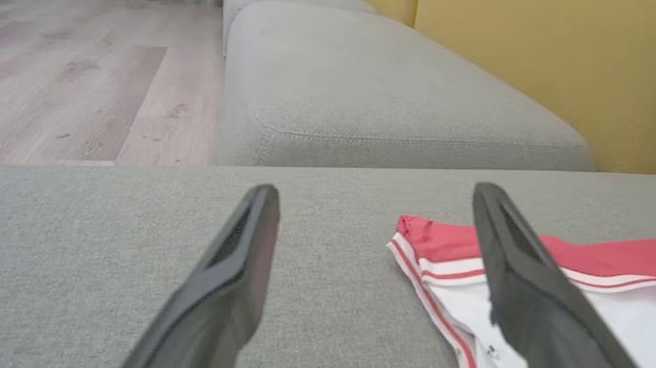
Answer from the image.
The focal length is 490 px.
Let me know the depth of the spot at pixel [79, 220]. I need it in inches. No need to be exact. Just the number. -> 13
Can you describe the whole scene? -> The view looks past two dark gripper fingers across a grey upholstered surface, where a red and white cloth item lies on the right. Behind it are a grey cushion and a yellow upholstered part. Pale wood-look flooring is visible at the upper left.
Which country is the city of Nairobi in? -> Kenya
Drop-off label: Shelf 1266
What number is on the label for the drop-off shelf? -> The shelf number is 1266.
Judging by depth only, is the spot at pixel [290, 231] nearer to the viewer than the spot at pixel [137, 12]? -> yes
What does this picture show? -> A gripper's two dark fingers are held over a grey upholstered surface with a folded red and white piece of fabric on it.
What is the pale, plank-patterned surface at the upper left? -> It is a wood-look floor.
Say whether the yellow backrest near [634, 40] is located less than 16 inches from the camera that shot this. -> no
